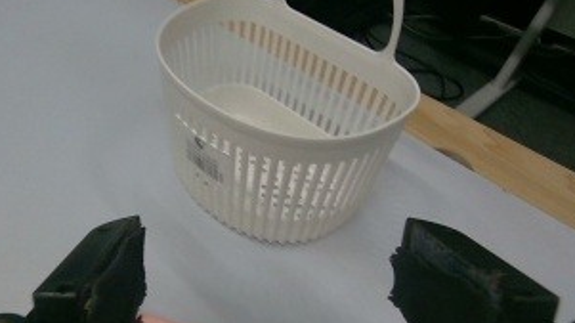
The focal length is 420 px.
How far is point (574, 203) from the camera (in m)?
0.347
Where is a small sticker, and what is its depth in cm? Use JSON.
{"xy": [205, 163], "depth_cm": 24.7}
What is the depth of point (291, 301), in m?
0.257
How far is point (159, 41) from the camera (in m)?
0.245
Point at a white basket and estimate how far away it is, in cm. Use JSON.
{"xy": [281, 138], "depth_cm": 20.0}
